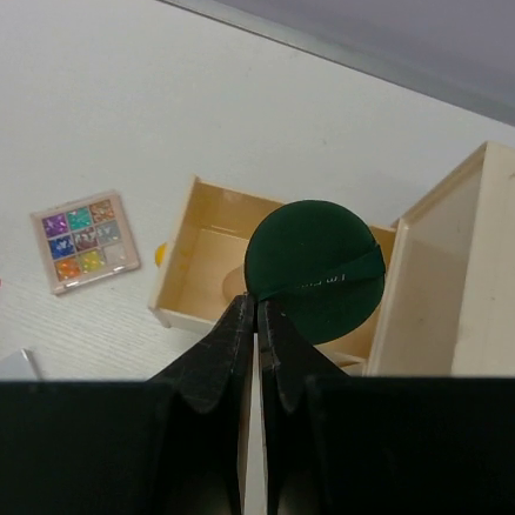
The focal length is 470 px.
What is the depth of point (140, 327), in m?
0.366
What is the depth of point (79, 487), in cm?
3.0
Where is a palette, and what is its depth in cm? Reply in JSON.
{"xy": [85, 238], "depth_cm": 37.8}
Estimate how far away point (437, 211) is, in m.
0.205
